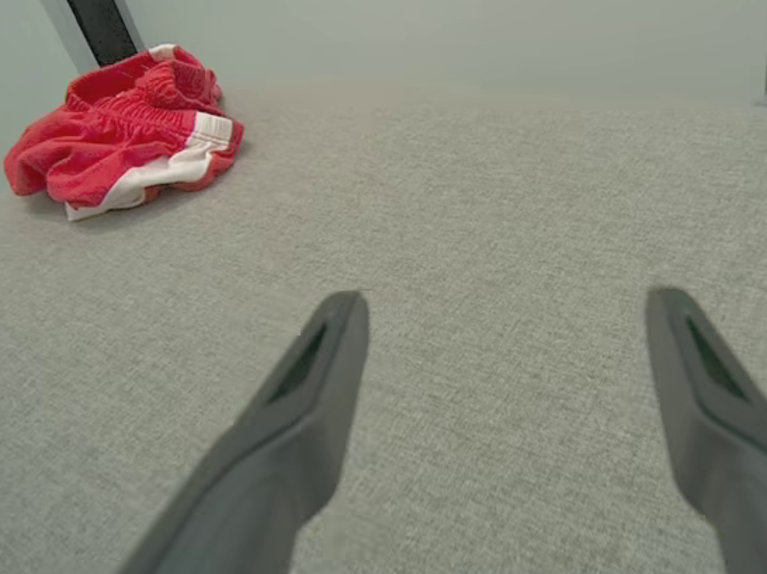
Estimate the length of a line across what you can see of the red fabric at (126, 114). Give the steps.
True size ≈ 13.5 cm
Edge pixels: (14, 190), (202, 64)
Apparent size = √((202 - 14)² + (190 - 64)²) = 226 px
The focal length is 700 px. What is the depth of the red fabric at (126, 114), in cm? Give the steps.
Depth = focal length × true size / apparent size = 700 × 13.5 / 226 = 41.8 cm
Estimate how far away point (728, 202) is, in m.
0.300
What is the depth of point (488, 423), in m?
0.223
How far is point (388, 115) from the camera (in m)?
0.457
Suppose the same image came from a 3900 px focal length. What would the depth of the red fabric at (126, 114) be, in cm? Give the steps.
Depth = focal length × true size / apparent size = 3900 × 13.5 / 226 = 233.0 cm
